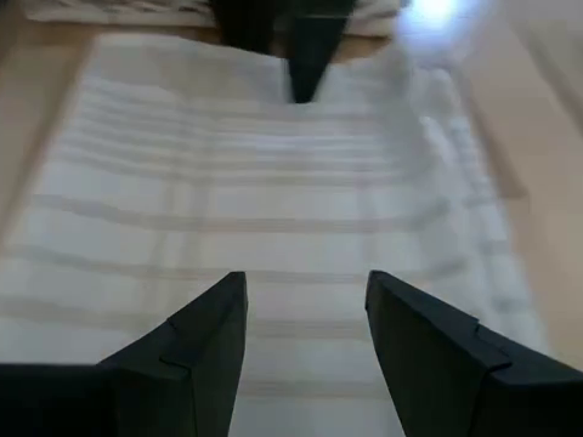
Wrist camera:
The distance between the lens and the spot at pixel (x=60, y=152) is 7.0 inches.
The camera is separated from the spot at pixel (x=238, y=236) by 6.2 inches.
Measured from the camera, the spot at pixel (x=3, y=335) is 5.0 inches away.
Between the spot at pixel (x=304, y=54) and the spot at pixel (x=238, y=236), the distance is 3.4 inches.
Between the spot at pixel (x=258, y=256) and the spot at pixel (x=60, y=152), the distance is 4.4 inches.
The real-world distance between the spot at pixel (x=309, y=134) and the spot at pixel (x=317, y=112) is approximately 0.7 inches.
